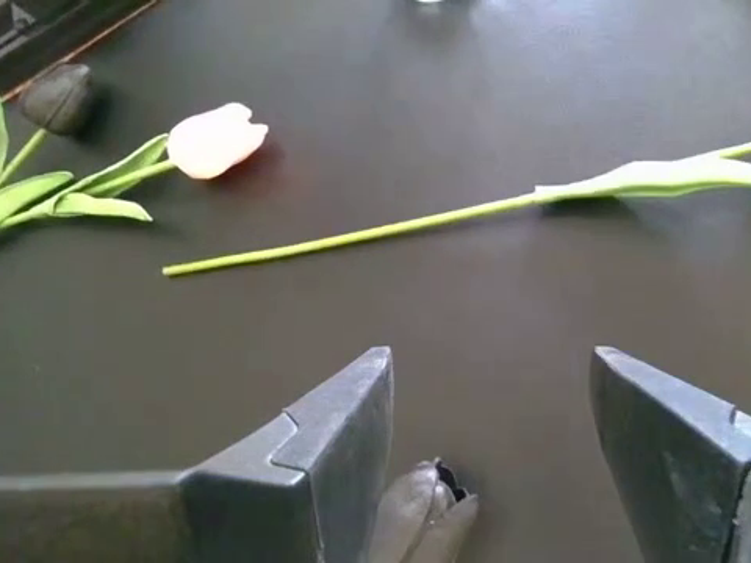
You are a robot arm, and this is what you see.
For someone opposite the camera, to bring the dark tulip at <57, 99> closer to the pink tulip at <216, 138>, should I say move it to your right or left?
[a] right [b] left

[b] left

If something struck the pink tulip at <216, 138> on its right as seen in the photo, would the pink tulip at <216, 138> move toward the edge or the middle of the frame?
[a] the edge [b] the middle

[a] the edge

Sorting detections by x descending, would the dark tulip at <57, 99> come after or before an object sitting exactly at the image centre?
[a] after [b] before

[a] after

